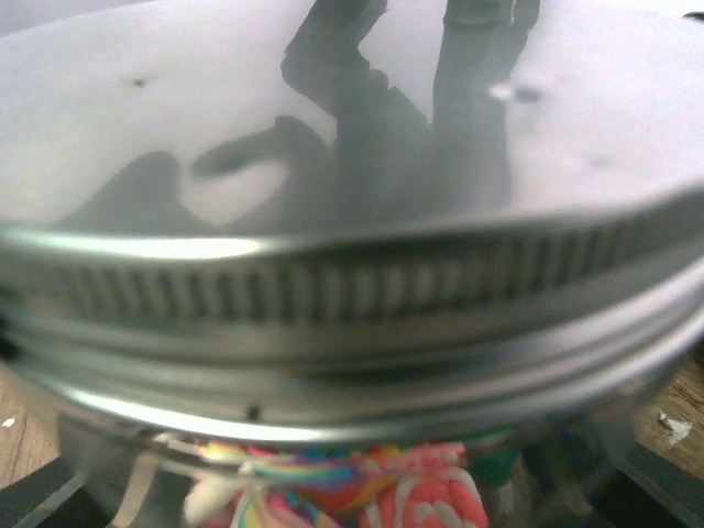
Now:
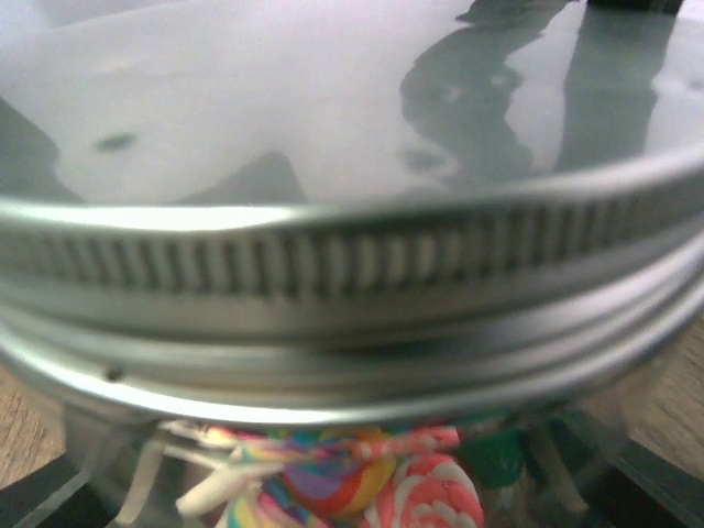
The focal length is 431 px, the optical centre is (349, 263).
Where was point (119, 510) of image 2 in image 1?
on the gripper
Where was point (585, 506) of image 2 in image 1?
on the gripper
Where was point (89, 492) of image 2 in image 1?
on the gripper
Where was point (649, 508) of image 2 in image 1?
on the gripper
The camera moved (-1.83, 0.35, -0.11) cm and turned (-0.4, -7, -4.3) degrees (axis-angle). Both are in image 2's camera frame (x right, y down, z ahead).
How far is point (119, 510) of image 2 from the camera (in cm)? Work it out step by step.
Same point in image 1: it moves with the camera, so can't triangulate
Estimated depth ≈ 5.2 cm
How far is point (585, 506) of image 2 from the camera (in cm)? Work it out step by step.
Same point in image 1: it moves with the camera, so can't triangulate
Estimated depth ≈ 5.2 cm
